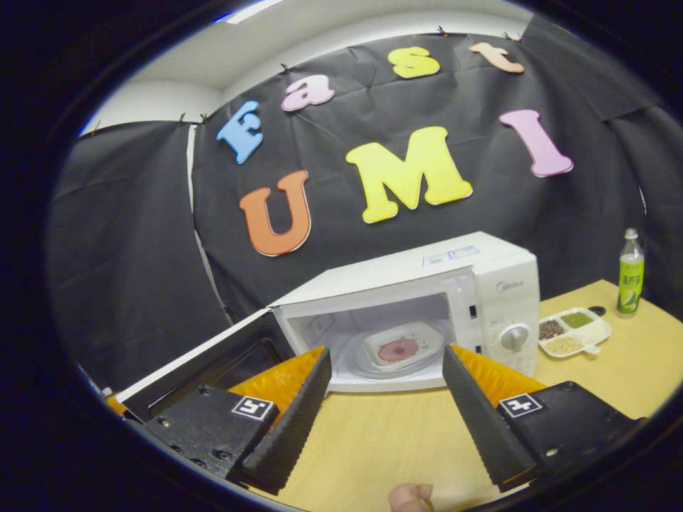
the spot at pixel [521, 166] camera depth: 0.47 m
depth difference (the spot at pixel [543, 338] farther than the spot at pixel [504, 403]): 0.23 m
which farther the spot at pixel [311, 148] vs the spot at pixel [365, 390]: the spot at pixel [311, 148]
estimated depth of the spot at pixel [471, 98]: 0.49 m
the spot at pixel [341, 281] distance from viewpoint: 0.44 m
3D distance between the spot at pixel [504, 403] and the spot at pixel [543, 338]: 0.41 m
